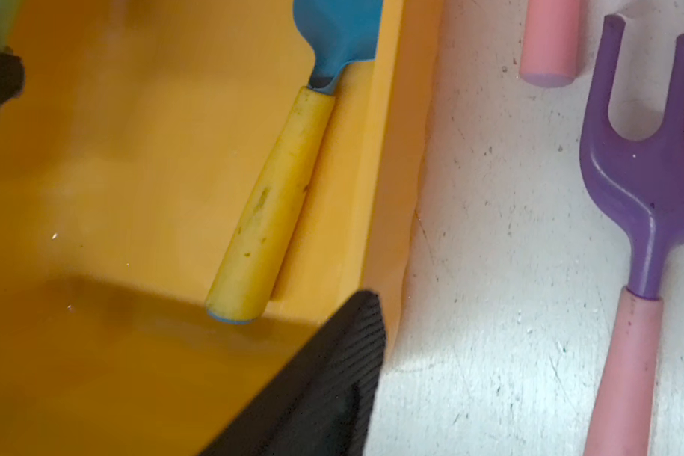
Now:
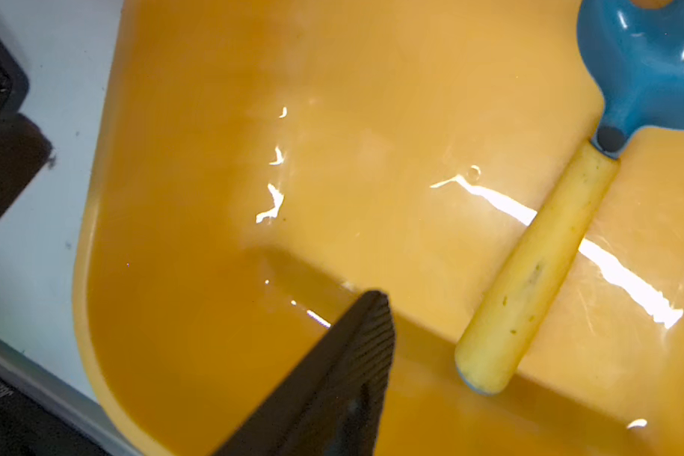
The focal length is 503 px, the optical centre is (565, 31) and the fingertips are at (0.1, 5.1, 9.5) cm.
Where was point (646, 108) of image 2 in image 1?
[354, 52]
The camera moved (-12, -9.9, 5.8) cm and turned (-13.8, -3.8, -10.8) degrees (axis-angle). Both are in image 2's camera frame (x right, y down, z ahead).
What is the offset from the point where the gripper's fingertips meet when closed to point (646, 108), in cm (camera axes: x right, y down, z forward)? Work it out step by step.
Same point in image 1: (354, 52)
Lens distortion: small
With the camera's turn undone = (354, 52) rotated by (13.8, 3.8, 10.8) degrees = (398, -106)
Disparity in x = 398 - 646 = -248 px
Pixels from centre = 398 - 565 = -167 px
Depth = (focal length * move right - pixels from centre * move ahead) / disparity = (503 * (-12) - (-167) * 5.8) / (-248) = (-6036 - (-968.6)) / (-248) = -5067.4 / (-248) = 20.4 cm
Right of the camera: about 3.3 cm
Down from the camera: about 2.9 cm
Offset = (right, down, depth) - fingertips = (3.3, 2.9, 20.4) - (0.1, 5.1, 9.5) = (3.2, -2.2, 10.9) cm
Between the fingers? no
